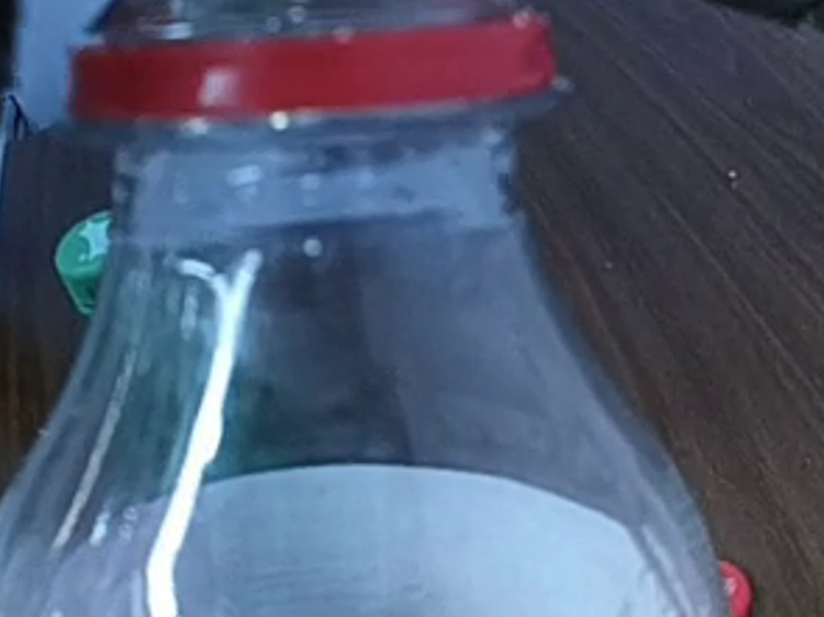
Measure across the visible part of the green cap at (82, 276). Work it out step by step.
Actual span ~ 2.7 cm
Edge pixels: (82, 221), (82, 314)
Span in pixels = 314 - 221 = 93 px
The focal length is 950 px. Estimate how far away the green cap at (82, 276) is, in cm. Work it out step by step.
Distance from the camera = focal length * actual span / span in pixels = 950 * 2.7 / 93 = 27.6 cm
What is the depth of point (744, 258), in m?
0.418
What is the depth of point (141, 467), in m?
0.061
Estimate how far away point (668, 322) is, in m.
0.402
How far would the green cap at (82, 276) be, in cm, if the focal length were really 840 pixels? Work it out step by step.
Distance from the camera = focal length * actual span / span in pixels = 840 * 2.7 / 93 = 24.4 cm
